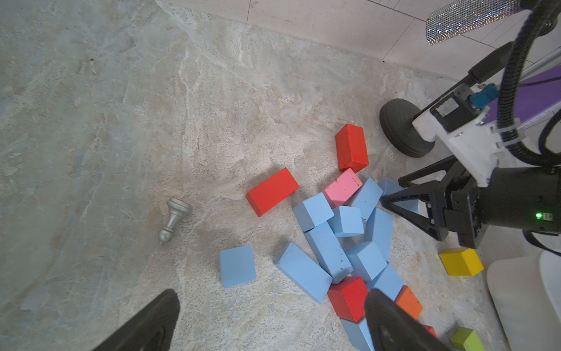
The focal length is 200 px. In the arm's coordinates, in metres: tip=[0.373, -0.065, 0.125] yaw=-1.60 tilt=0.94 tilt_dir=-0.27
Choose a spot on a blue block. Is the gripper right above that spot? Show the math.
Blue block: at (299, 267)
Spot straight below the gripper: (238, 288)
Offset right in the image ≈ 0.060 m
Offset up in the image ≈ 0.018 m
Image right, in the arm's axes = (cos(yaw), sin(yaw)) = (cos(-1.60), sin(-1.60)) = (-0.029, -1.000)
Image up, in the arm's axes = (-sin(yaw), cos(yaw)) = (1.000, -0.029)
Move = offset right × image right + offset up × image up = 0.060 × (-0.029, -1.000) + 0.018 × (1.000, -0.029) = (0.016, -0.061) m
Goal = tip + move = (0.373, -0.065) + (0.016, -0.061) = (0.389, -0.126) m
Distance to move = √(0.016² + (-0.061)²) = 0.063 m
Lined up (within 0.02 m)? 0.063 ≥ 0.02, so no
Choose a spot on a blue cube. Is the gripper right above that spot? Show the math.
Blue cube: at (236, 262)
Spot straight below the gripper: (238, 288)
Offset right in the image ≈ -0.007 m
Offset up in the image ≈ 0.020 m
Image right, in the arm's axes = (cos(yaw), sin(yaw)) = (cos(-1.60), sin(-1.60)) = (-0.029, -1.000)
Image up, in the arm's axes = (-sin(yaw), cos(yaw)) = (1.000, -0.029)
Move = offset right × image right + offset up × image up = -0.007 × (-0.029, -1.000) + 0.020 × (1.000, -0.029) = (0.020, 0.006) m
Goal = tip + move = (0.373, -0.065) + (0.020, 0.006) = (0.393, -0.059) m
Distance to move = √(0.020² + 0.006²) = 0.021 m
Lined up (within 0.02 m)? 0.021 ≥ 0.02, so no
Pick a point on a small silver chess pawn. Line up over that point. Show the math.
Small silver chess pawn: at (180, 208)
Spot straight below the gripper: (238, 288)
Offset right in the image ≈ -0.061 m
Offset up in the image ≈ 0.063 m
Image right, in the arm's axes = (cos(yaw), sin(yaw)) = (cos(-1.60), sin(-1.60)) = (-0.029, -1.000)
Image up, in the arm's axes = (-sin(yaw), cos(yaw)) = (1.000, -0.029)
Move = offset right × image right + offset up × image up = -0.061 × (-0.029, -1.000) + 0.063 × (1.000, -0.029) = (0.065, 0.059) m
Goal = tip + move = (0.373, -0.065) + (0.065, 0.059) = (0.438, -0.006) m
Distance to move = √(0.065² + 0.059²) = 0.088 m
Lined up before the move (within 0.02 m)? 0.088 ≥ 0.02, so no
